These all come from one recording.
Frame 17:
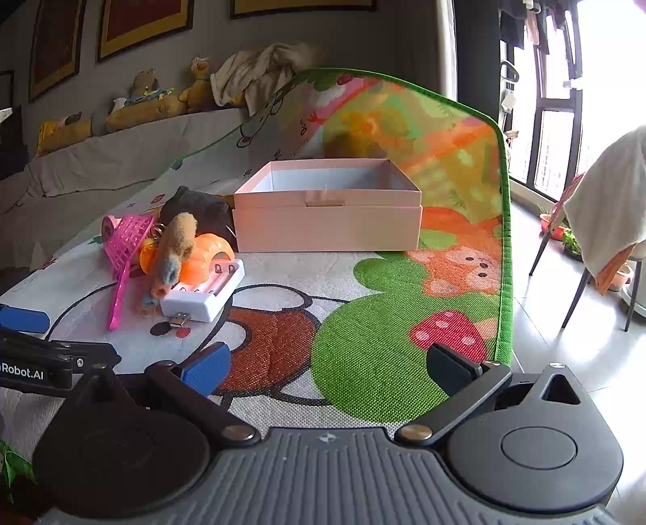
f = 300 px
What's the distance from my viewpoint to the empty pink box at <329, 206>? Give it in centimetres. 29.4 centimetres
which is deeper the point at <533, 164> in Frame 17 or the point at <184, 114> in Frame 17 The point at <533, 164> in Frame 17
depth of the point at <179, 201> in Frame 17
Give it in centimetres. 27.8 centimetres
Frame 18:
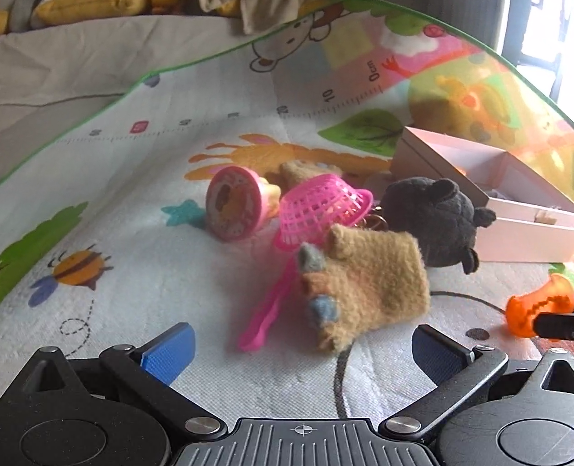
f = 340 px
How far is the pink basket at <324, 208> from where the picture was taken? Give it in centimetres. 21.8 centimetres
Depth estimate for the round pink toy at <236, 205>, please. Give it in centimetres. 24.5 centimetres
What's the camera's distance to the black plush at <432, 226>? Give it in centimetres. 22.4 centimetres
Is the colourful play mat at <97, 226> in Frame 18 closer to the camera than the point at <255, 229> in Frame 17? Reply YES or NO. YES
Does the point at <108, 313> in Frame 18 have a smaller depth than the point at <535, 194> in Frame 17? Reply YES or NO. YES
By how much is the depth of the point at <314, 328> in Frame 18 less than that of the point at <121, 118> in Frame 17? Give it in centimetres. 87.9 centimetres
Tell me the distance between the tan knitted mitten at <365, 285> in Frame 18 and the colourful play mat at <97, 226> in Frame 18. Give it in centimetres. 21.9 centimetres
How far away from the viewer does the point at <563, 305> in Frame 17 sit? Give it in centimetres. 114.5 centimetres
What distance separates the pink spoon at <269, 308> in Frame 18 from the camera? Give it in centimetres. 19.7 centimetres
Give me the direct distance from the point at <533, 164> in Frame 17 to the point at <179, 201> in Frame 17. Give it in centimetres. 350.4 centimetres
